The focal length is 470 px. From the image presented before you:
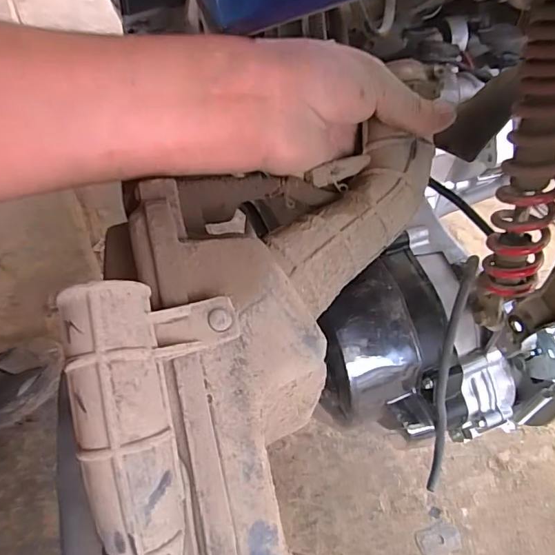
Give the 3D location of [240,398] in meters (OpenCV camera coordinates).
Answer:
(-0.016, 0.057, 0.213)

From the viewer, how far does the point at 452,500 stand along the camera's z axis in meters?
0.554

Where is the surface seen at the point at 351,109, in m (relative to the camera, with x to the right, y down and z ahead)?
(0.045, -0.097, 0.288)

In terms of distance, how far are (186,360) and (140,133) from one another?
0.121 meters

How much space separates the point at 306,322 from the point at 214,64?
0.142m

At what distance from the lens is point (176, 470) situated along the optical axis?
0.618ft

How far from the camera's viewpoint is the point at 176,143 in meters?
0.263

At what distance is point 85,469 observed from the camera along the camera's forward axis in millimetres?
174

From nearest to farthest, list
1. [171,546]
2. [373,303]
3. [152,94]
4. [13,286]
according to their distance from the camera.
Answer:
1. [171,546]
2. [152,94]
3. [373,303]
4. [13,286]

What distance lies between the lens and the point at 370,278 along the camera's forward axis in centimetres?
37.5

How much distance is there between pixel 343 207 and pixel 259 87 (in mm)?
82

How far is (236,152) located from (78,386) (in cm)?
15.6

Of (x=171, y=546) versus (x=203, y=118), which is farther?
(x=203, y=118)

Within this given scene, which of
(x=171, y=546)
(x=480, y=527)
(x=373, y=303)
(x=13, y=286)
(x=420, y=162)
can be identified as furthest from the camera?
(x=13, y=286)

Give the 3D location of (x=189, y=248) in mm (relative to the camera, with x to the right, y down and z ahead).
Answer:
(-42, -12, 238)

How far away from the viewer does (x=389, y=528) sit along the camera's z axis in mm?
537

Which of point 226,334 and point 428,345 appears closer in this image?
point 226,334

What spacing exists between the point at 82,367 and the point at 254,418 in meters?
0.077

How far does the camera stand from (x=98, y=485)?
17.1cm

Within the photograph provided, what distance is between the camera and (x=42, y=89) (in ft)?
0.773

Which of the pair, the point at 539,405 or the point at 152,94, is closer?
the point at 152,94

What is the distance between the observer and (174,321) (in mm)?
211

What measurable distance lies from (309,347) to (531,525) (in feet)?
1.672
